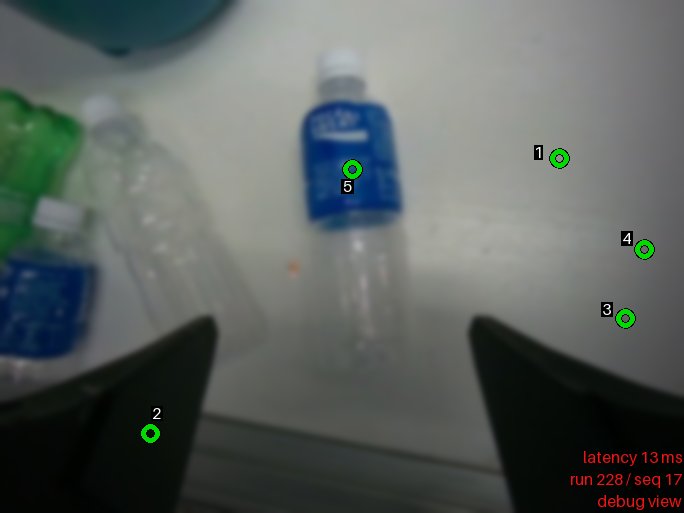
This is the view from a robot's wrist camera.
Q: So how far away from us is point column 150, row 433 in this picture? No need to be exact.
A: 101 millimeters.
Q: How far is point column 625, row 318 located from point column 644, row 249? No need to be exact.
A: 47 millimeters.
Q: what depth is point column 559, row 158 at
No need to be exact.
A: 283 millimeters.
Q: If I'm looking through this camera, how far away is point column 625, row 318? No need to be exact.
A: 273 millimeters.
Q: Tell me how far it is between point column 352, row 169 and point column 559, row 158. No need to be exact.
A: 144 millimeters.
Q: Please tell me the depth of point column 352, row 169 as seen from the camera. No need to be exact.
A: 248 millimeters.
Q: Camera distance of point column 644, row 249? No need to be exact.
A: 272 millimeters.
